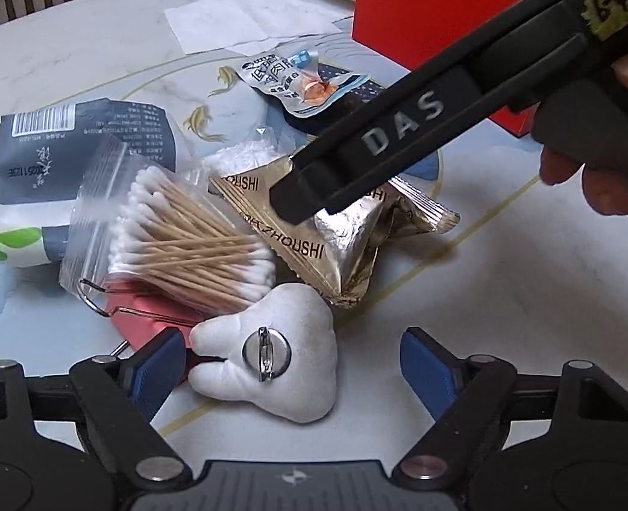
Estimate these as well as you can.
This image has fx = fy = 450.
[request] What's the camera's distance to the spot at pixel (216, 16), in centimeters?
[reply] Roughly 43.1 cm
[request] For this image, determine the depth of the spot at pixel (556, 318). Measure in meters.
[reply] Roughly 0.214 m
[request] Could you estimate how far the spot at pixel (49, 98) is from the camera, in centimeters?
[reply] Roughly 32.0 cm
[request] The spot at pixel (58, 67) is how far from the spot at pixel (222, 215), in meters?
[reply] Roughly 0.303 m
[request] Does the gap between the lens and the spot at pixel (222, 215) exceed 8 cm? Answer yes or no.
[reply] Yes
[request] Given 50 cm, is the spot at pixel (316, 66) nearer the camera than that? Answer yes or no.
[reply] Yes
